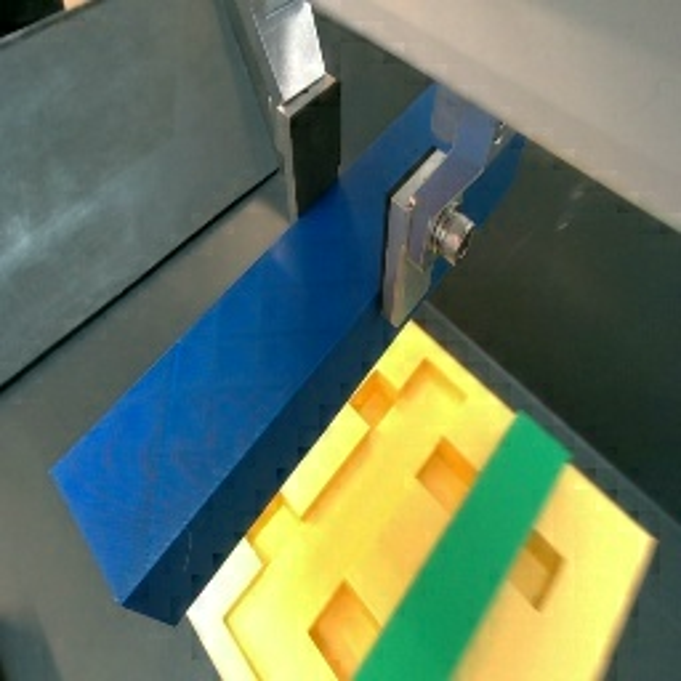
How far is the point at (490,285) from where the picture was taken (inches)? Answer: 14.3in
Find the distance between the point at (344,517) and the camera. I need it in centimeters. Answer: 28.5cm
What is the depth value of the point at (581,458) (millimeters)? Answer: 344mm
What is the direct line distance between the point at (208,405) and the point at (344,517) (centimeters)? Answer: 18.8cm
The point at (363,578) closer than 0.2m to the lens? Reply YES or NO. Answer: NO
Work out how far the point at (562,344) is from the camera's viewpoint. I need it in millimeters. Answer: 333mm
